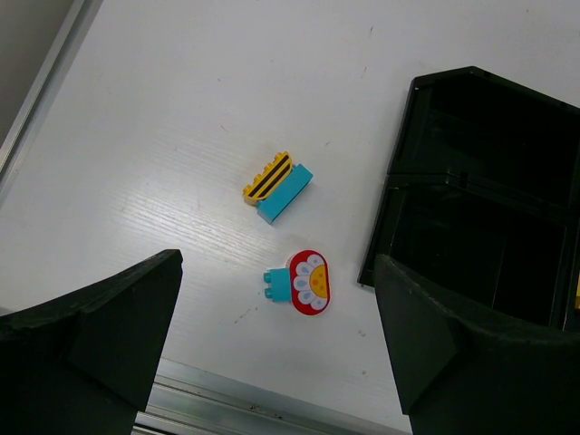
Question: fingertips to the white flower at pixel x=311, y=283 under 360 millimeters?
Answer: yes

